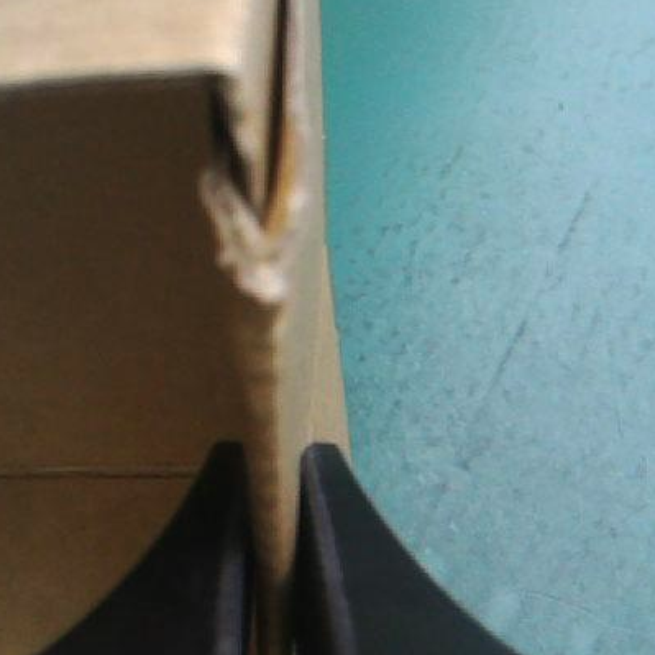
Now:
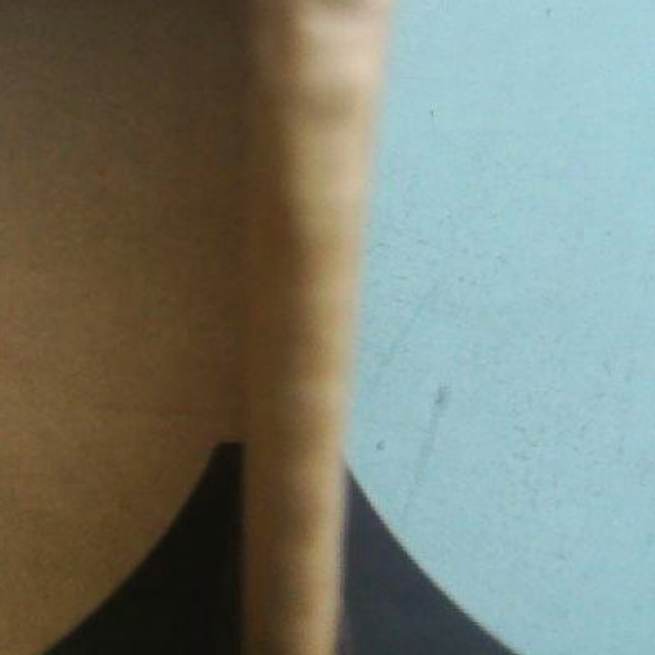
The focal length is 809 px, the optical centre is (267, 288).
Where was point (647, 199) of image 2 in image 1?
out of view
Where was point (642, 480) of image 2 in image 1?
out of view
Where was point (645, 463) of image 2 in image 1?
out of view
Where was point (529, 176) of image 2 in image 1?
out of view
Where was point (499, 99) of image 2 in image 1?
out of view
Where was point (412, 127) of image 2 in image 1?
out of view
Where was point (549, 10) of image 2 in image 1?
out of view
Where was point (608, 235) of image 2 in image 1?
out of view
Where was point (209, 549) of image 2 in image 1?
on the gripper
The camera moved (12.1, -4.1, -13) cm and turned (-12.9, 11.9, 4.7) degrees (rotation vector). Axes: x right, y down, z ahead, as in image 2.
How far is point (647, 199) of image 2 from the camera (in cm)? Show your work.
Same point in image 1: out of view, so can't triangulate
Depth ≈ 41.0 cm
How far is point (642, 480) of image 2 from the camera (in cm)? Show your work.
Same point in image 1: out of view, so can't triangulate
Depth ≈ 37.9 cm
